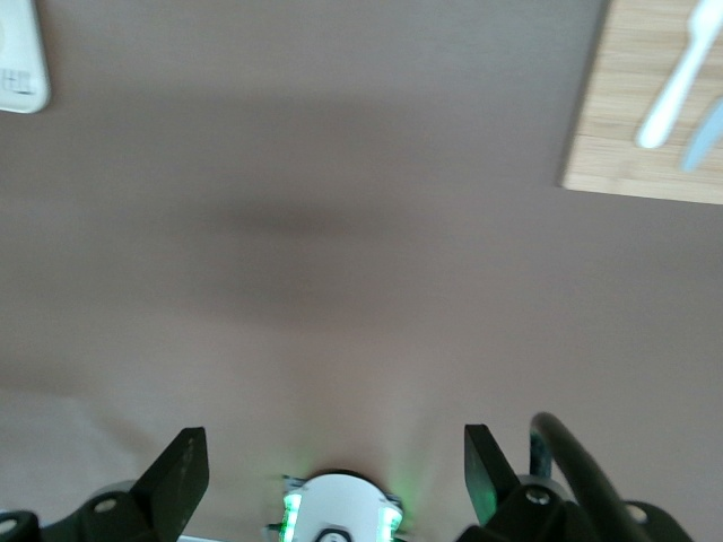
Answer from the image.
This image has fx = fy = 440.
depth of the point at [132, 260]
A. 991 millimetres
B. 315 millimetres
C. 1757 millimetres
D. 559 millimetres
D.
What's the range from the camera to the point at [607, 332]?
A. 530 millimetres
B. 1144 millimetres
A.
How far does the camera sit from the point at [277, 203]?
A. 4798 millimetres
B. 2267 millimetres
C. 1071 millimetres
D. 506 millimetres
D.
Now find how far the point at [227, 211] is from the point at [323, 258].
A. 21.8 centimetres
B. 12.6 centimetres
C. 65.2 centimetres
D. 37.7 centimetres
B.
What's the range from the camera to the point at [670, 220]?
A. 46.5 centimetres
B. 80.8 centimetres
A.
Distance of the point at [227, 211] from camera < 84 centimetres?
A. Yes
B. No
A.
